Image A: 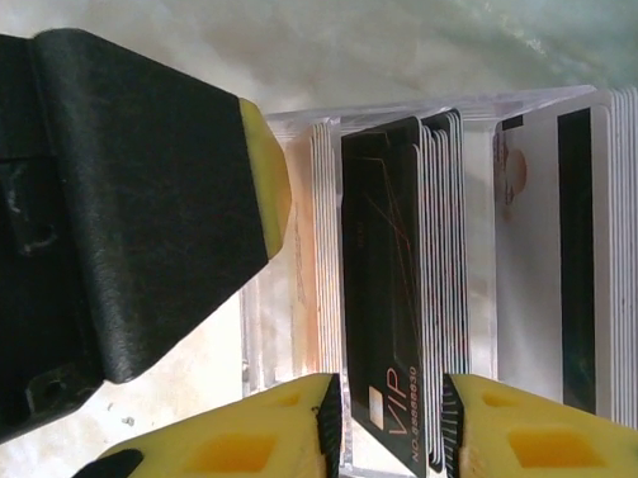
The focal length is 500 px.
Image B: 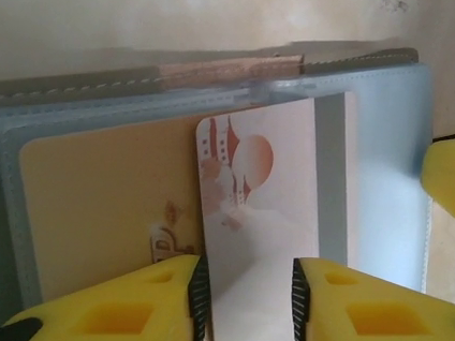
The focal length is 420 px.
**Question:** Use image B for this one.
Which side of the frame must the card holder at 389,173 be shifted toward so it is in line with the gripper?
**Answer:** left

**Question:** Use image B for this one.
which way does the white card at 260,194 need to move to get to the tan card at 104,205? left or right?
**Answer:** left

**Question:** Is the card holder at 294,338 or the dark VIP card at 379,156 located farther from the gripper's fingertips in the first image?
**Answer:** card holder

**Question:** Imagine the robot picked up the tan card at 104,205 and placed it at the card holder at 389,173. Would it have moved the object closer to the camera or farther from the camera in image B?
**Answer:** farther

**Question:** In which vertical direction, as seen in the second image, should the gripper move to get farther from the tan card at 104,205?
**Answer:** down

